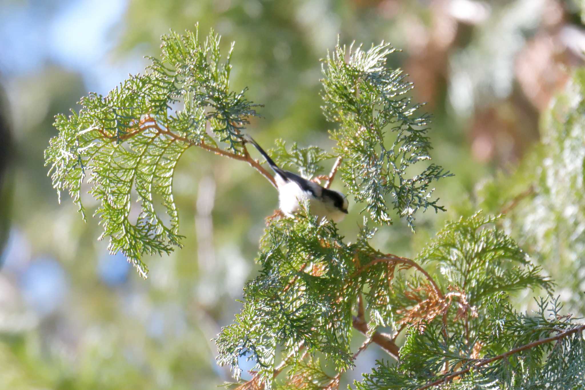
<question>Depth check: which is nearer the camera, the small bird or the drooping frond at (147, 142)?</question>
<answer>The drooping frond</answer>
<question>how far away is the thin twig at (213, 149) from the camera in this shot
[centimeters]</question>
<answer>Approx. 73.5 cm</answer>
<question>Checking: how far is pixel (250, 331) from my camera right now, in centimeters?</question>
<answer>Approx. 68.1 cm</answer>
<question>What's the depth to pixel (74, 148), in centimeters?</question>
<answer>Approx. 68.9 cm</answer>
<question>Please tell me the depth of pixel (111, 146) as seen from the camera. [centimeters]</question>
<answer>Approx. 72.7 cm</answer>
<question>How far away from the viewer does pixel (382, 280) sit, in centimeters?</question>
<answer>Approx. 72.7 cm</answer>
